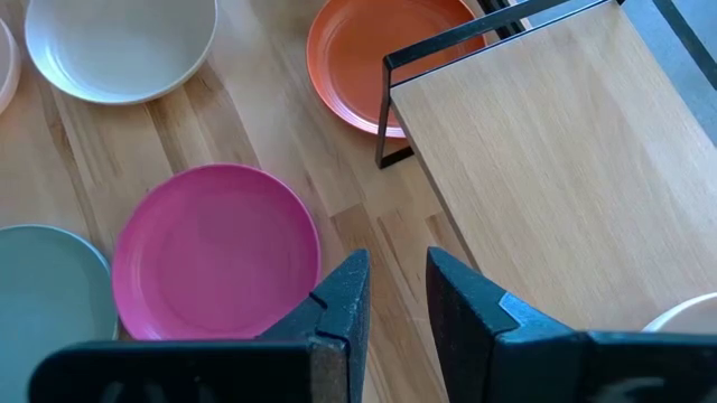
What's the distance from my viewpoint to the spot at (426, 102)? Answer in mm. Around 256 mm.
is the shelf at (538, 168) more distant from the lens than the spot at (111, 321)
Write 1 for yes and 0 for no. 0
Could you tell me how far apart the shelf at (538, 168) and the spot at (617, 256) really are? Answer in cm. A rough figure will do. Around 8 cm.
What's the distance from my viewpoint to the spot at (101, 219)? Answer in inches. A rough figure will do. Around 15 in.
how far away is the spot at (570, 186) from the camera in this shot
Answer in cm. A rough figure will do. Around 25 cm.
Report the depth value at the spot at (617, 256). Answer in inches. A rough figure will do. Around 9 in.
